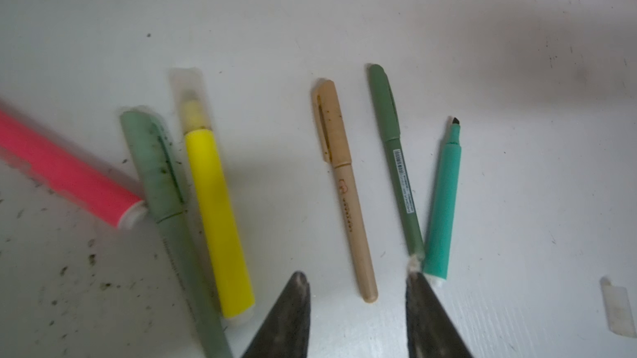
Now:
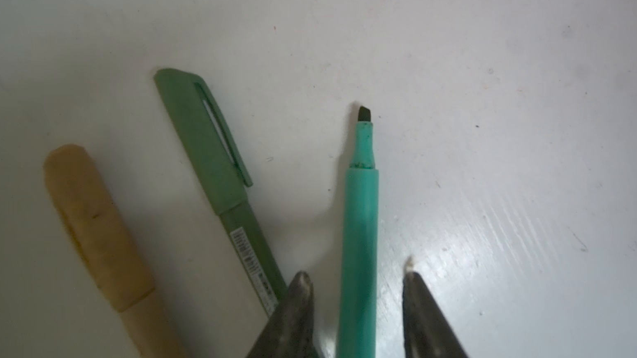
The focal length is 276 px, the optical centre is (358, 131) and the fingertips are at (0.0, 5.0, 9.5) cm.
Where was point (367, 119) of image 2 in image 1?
[457, 123]
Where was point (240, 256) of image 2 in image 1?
[395, 164]
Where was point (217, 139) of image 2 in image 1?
[392, 105]
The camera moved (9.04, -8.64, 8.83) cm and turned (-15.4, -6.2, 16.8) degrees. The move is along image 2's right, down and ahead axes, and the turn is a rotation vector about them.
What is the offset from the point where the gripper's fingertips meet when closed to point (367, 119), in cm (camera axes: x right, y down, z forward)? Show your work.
In image 1: (457, 123)
Lens distortion: small
With the camera's turn undone = (457, 123) rotated by (15.4, 6.2, -16.8) degrees = (480, 8)
Parallax in x = 480 - 367 = 113 px
Pixels from centre = 480 - 358 = 122 px
Depth = (focal length * move right - pixels from centre * move ahead) / parallax = (276 * 9.04 - 122 * 8.83) / 113 = (2495.04 - 1077.26) / 113 = 1417.78 / 113 = 12.5 cm
Right of the camera = (x - centre x) * depth / focal length = (367 - 358) * 12.5 / 276 = 0.4 cm
Down from the camera = (y - centre y) * depth / focal length = (119 - 131) * 12.5 / 276 = -0.5 cm
Offset = (right, down, depth) - fingertips = (0.4, -0.5, 12.5) - (0.0, 5.0, 9.5) = (0.4, -5.5, 3.0) cm
Would the fingertips close on that exact spot? no
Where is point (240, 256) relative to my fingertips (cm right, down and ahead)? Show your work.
In image 1: (395, 164)
Lens distortion: small
With the camera's turn undone = (395, 164) rotated by (15.4, 6.2, -16.8) degrees = (423, 73)
Parallax in x = 423 - 240 = 183 px
Pixels from centre = 423 - 358 = 65 px
Depth = (focal length * move right - pixels from centre * move ahead) / parallax = (276 * 9.04 - 65 * 8.83) / 183 = (2495.04 - 573.95) / 183 = 1921.09 / 183 = 10.5 cm
Right of the camera ≈ -4.5 cm
Down from the camera ≈ 4.5 cm
Offset = (right, down, depth) - fingertips = (-4.5, 4.5, 10.5) - (0.0, 5.0, 9.5) = (-4.5, -0.5, 1.0) cm
Would the fingertips close on that exact spot? maybe
